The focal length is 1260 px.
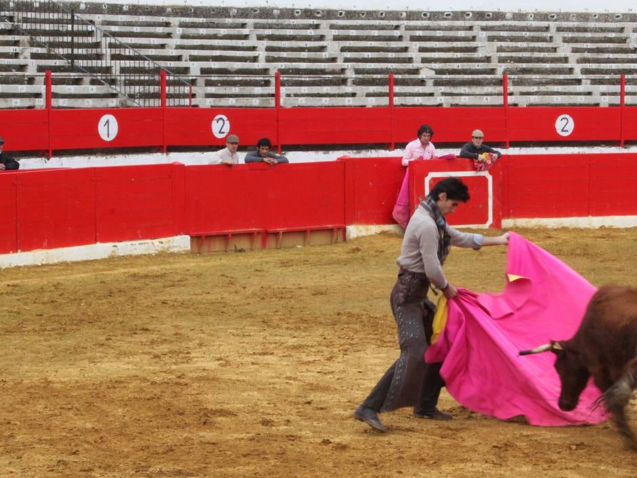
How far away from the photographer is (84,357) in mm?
9762

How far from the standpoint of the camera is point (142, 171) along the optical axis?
52.2 feet

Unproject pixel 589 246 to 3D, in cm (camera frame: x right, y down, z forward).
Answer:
(358, 10, 1663)

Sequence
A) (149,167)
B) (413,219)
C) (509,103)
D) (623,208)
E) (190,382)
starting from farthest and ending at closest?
(509,103)
(623,208)
(149,167)
(190,382)
(413,219)

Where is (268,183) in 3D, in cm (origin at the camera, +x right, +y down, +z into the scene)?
(-67, -75, 1686)

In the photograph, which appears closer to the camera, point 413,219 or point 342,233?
point 413,219

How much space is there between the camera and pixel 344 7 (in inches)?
999

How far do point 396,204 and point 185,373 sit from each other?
9114 mm

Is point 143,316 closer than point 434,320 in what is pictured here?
No

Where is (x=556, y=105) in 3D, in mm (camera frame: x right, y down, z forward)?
(4516, -2533, 23921)

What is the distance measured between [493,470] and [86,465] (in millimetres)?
2149

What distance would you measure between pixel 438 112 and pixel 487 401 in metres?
13.6

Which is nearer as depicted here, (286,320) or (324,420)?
(324,420)

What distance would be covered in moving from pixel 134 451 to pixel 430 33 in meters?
19.3

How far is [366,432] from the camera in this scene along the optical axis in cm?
739

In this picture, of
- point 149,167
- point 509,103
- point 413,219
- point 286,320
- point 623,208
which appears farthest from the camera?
point 509,103

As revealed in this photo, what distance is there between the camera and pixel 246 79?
22.0 meters

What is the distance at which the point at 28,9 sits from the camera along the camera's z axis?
2166 cm

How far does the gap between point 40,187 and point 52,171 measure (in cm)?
25

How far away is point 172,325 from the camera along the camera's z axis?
36.7 feet

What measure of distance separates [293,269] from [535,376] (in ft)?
23.9

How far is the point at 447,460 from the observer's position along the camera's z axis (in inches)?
266

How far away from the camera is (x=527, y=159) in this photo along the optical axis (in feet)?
62.2
